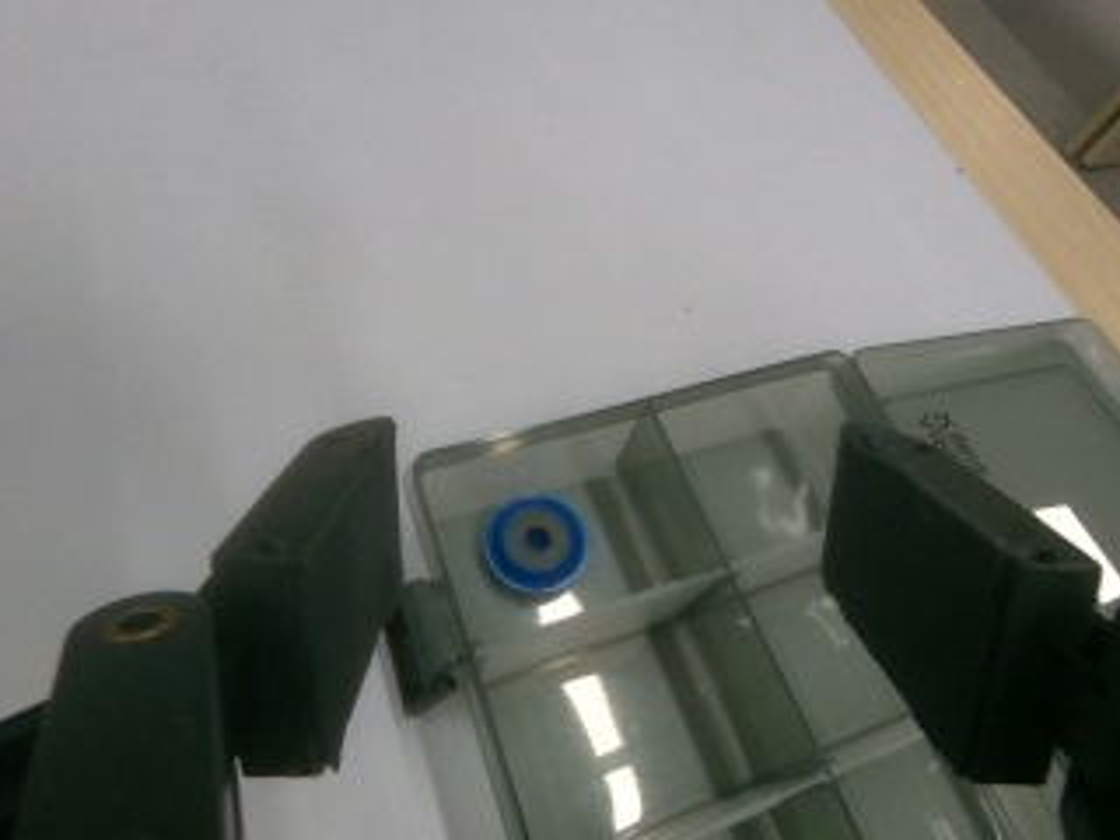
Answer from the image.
<question>Can you tell whether the blue disc is broader than 6 centimetres? Yes or no?</question>
<answer>no</answer>
<question>how far away is the blue disc from the camera in this shot</question>
<answer>about 21.6 centimetres</answer>
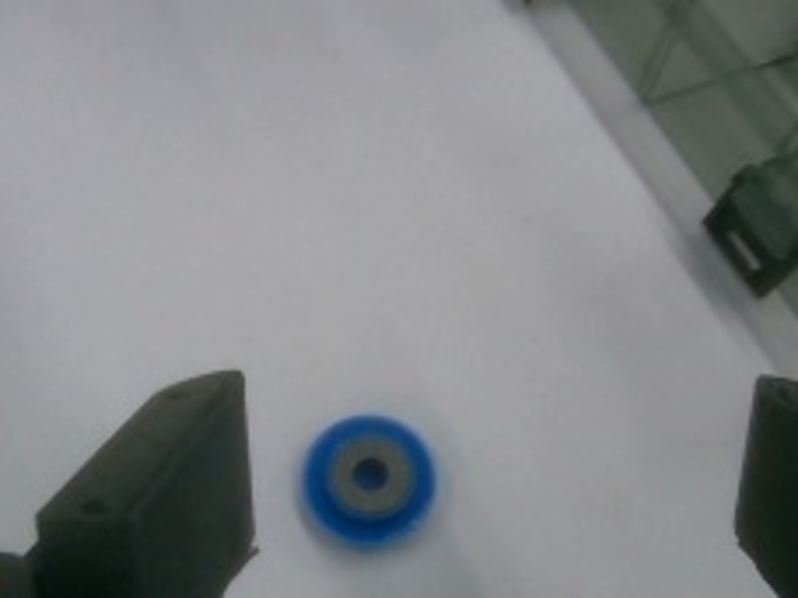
<question>how far away is the blue disc from the camera in this shot</question>
<answer>about 16.9 centimetres</answer>
